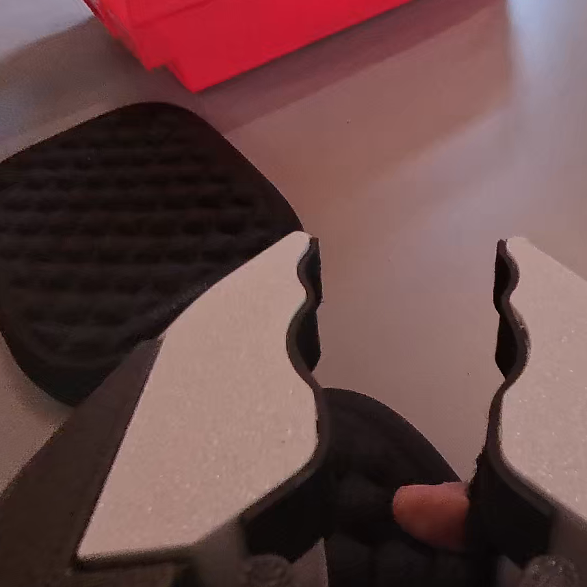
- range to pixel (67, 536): 7.1cm
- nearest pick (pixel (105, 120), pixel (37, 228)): Pixel (37, 228)
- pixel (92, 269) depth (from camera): 25.5cm
